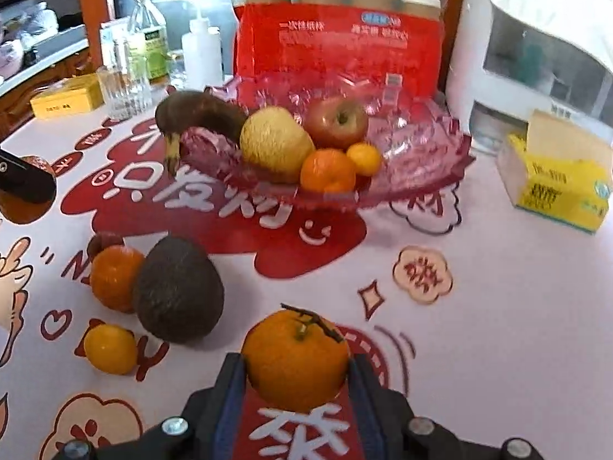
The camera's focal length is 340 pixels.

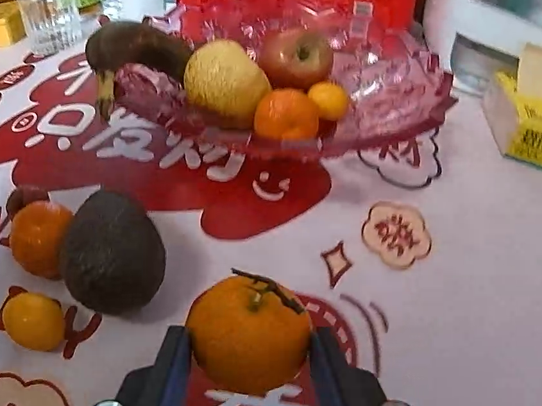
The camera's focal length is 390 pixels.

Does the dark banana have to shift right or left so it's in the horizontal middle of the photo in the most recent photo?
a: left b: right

b

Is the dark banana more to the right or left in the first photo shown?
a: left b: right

a

